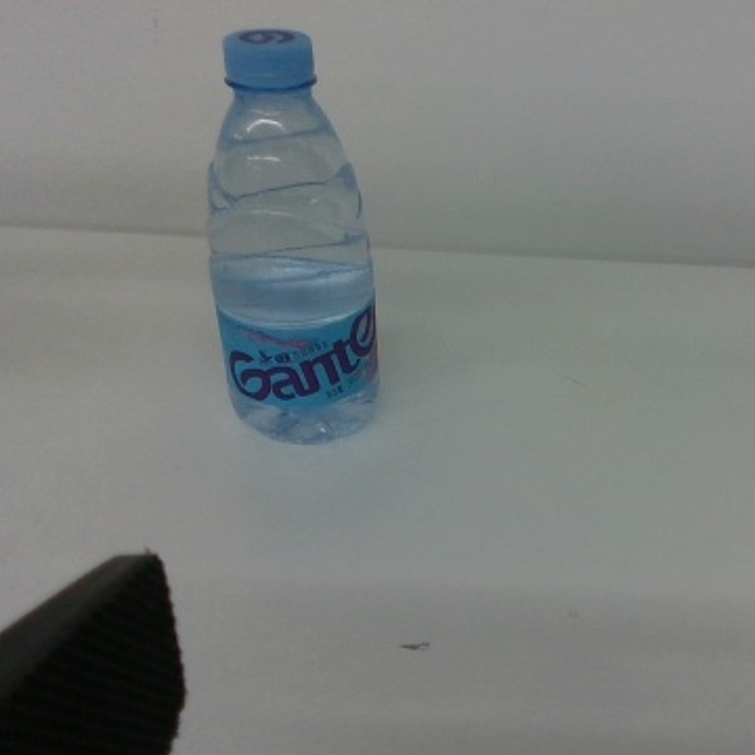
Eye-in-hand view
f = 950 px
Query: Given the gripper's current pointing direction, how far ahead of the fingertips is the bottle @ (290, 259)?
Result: approx. 26.0 centimeters
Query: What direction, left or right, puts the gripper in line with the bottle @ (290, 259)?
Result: left
